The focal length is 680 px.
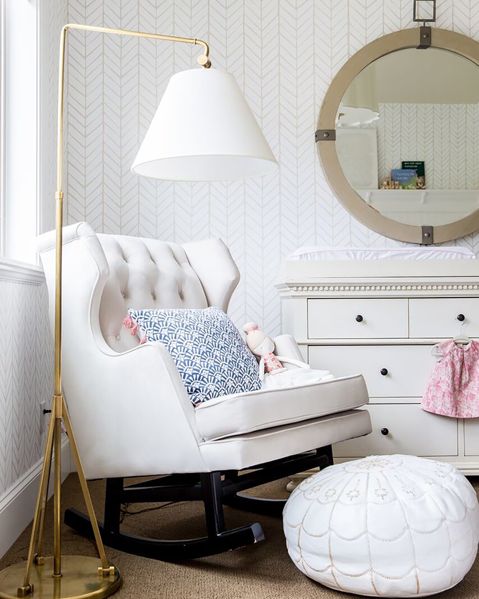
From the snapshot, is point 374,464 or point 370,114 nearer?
point 374,464

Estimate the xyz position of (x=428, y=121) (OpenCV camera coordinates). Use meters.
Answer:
(0.88, -0.83, 3.17)

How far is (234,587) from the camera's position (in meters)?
1.67

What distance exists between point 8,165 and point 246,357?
3.64 feet

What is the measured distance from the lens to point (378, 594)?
60.9 inches

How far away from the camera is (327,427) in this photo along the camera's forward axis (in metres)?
1.96

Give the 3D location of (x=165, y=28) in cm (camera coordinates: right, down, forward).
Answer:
(-34, -126, 315)

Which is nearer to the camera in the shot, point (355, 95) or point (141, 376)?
point (141, 376)

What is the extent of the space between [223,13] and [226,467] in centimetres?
228

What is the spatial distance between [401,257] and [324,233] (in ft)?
1.54

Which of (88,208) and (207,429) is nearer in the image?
(207,429)

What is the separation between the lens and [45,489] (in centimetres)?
171

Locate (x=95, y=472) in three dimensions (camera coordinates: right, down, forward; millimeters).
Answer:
(-400, 479, 1878)

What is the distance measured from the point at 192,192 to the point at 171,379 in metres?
1.57

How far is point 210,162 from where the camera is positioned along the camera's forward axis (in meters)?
2.22

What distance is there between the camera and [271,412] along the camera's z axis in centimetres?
176

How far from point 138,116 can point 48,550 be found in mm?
1982

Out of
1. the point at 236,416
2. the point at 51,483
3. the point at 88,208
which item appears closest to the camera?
the point at 236,416

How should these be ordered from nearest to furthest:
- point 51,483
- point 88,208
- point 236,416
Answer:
1. point 236,416
2. point 51,483
3. point 88,208

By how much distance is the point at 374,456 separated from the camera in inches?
72.9

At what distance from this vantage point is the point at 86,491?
1.67 meters

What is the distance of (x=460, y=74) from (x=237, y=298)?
1.47 m

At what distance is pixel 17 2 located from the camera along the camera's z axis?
2.47 m
